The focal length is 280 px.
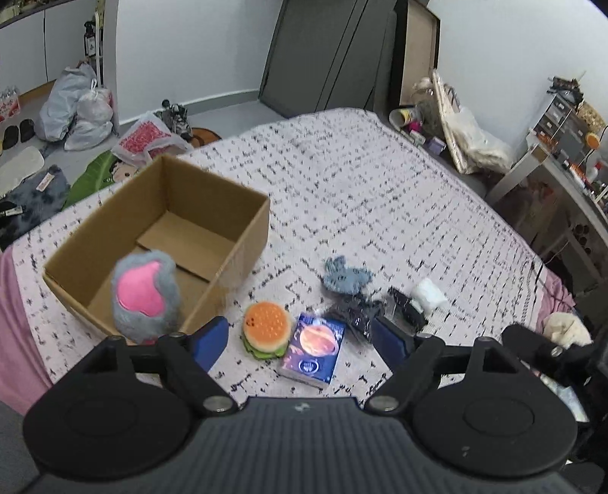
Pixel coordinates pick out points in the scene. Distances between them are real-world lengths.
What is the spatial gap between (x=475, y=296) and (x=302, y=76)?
142.8 cm

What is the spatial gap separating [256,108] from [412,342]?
68.08 inches

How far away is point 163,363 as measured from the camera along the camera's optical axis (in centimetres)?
8.3

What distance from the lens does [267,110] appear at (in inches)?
61.44

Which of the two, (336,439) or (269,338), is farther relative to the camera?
(269,338)

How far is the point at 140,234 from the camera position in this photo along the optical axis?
318 mm

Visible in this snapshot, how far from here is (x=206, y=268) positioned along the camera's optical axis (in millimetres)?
324

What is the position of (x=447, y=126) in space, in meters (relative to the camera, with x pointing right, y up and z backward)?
(0.458, 0.397, -0.736)

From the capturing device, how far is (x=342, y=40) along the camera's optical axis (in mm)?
1070

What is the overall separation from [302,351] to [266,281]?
0.351 feet

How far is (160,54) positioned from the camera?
36.44 inches

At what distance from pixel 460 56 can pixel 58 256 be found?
4.273 feet

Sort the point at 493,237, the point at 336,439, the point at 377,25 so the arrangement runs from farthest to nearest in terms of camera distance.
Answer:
1. the point at 377,25
2. the point at 493,237
3. the point at 336,439

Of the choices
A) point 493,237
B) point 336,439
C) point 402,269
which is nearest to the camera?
point 336,439

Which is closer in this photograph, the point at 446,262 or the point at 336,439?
the point at 336,439

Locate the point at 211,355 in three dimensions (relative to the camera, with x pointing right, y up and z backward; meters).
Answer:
(-0.038, -0.043, -0.110)

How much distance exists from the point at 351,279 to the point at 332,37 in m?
1.339

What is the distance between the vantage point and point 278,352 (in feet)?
0.892

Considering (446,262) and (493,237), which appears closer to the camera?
(446,262)

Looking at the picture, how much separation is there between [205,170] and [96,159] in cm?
108.1

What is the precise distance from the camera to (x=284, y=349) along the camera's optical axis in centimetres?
27.6

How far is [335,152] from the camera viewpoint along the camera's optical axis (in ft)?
1.793

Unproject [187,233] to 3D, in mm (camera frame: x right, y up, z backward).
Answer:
(-148, 26, -347)
